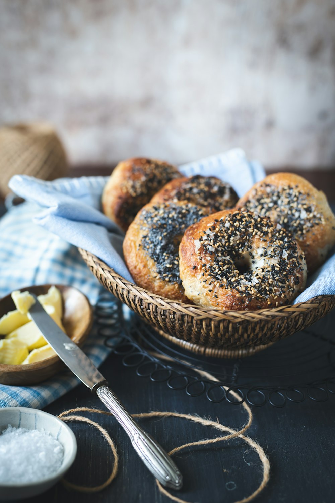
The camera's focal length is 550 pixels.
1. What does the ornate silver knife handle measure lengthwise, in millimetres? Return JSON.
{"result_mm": 83}
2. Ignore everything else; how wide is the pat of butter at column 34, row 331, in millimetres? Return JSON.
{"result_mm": 27}
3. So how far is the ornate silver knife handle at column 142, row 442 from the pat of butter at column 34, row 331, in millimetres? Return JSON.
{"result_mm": 134}
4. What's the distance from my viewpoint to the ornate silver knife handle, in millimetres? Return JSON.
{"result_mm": 357}
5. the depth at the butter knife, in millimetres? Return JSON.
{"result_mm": 384}
